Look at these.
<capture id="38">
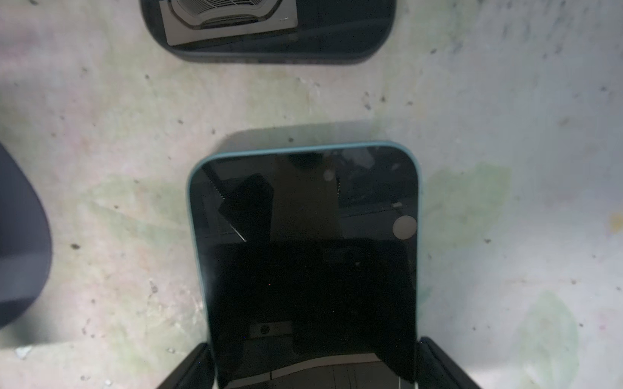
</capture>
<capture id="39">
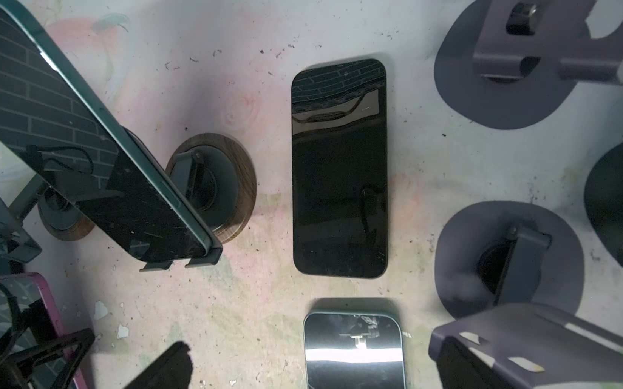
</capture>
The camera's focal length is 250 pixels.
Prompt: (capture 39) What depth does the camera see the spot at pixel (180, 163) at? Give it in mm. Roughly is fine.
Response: 210 mm

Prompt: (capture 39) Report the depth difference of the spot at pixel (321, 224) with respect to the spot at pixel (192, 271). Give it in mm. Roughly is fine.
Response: -37 mm

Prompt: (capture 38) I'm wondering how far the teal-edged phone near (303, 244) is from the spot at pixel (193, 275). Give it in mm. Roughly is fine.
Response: 42 mm

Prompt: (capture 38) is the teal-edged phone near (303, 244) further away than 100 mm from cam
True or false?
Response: false

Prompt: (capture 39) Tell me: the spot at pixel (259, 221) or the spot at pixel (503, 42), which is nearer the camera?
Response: the spot at pixel (503, 42)

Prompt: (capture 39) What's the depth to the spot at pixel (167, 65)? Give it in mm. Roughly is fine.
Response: 250 mm

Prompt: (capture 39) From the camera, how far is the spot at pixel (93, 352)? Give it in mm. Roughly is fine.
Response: 260 mm

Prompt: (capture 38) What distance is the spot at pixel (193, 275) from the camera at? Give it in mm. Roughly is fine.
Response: 90 mm

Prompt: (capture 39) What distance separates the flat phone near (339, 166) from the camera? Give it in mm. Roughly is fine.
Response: 193 mm

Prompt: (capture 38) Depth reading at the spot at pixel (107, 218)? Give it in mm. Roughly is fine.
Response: 86 mm

